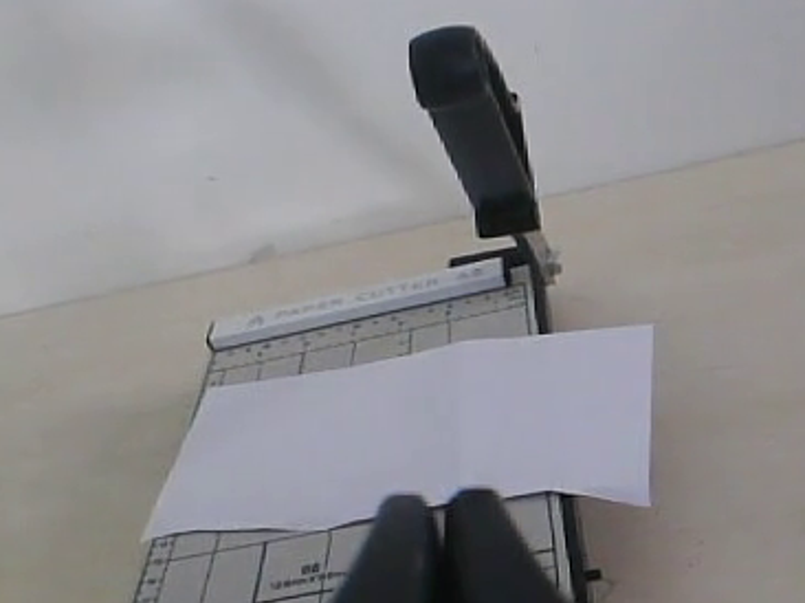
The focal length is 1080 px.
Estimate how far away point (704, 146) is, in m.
0.670
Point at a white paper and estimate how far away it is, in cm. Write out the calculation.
Position in the image: (524, 414)
Opposite edges: (184, 447), (649, 415)
Size in pixels = √((649 − 184)² + (447 − 415)²) = 466 px
Actual size ≈ 21.6 cm
Depth = focal length × actual size ÷ size in pixels = 1080 × 21.6 ÷ 466 = 50.1 cm
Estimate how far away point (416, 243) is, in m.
0.690
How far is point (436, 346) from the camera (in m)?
0.524
